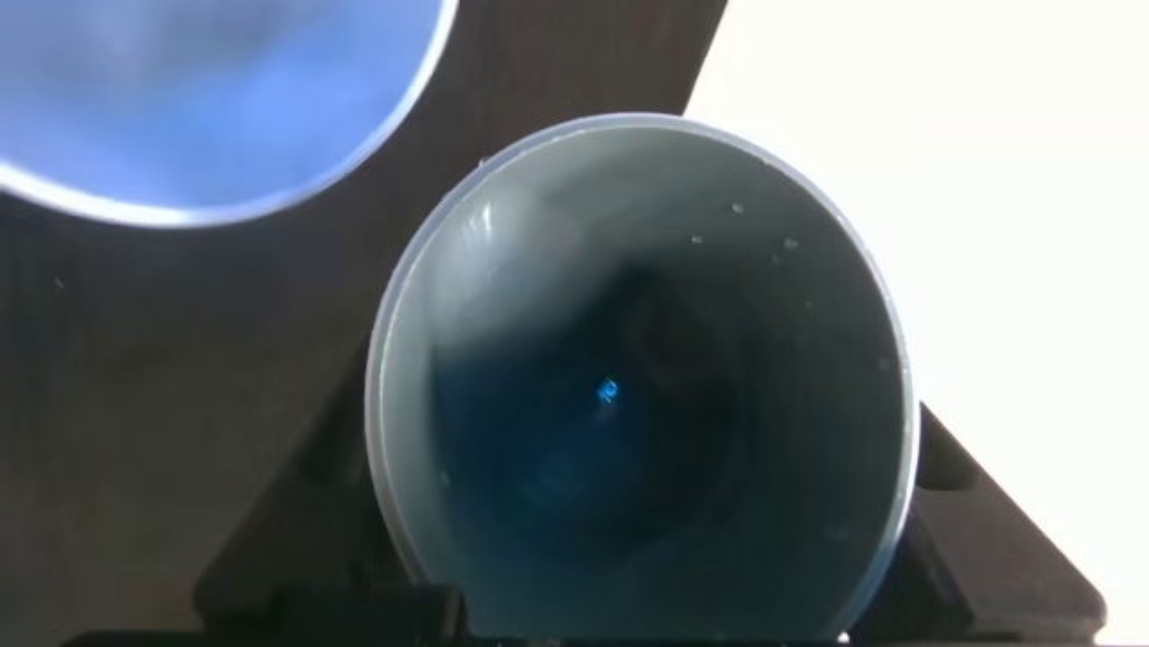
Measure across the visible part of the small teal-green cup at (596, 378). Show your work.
True size ≈ 6.9 cm
Edge pixels: (368, 378), (907, 378)
Size in the image = 907 − 368 = 539 px
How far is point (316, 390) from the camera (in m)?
0.273
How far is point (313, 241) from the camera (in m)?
0.229
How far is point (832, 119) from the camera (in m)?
0.391
